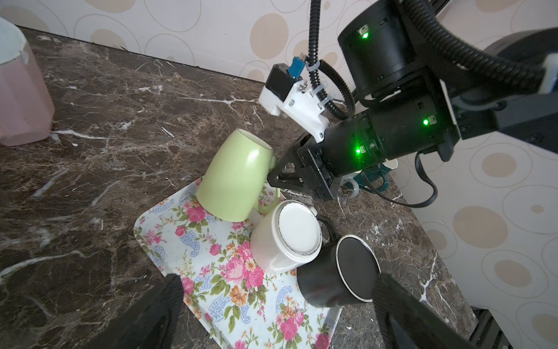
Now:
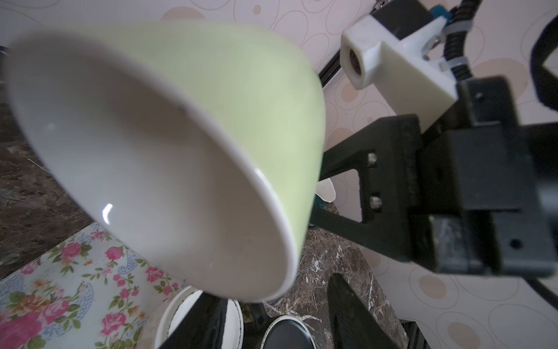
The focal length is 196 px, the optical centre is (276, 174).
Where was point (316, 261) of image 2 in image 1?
[375, 226]
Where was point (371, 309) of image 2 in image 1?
[432, 281]
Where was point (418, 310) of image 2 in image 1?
[493, 297]
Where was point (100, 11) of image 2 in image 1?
[217, 27]
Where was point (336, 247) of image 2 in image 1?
[396, 220]
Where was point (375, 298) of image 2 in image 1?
[439, 273]
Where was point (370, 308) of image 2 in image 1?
[431, 280]
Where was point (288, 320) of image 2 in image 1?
[354, 238]
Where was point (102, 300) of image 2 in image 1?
hidden
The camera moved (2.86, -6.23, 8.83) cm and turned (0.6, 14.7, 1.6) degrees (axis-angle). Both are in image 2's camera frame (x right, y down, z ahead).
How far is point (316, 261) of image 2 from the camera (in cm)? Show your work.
Match in image 1: (375, 226)
Lens distortion: small, but non-square pixels can throw off triangulation
Depth by eye: about 43.3 cm
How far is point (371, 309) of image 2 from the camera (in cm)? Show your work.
Match in image 1: (432, 281)
Lens distortion: small, but non-square pixels can throw off triangulation
Depth by eye: about 46.4 cm
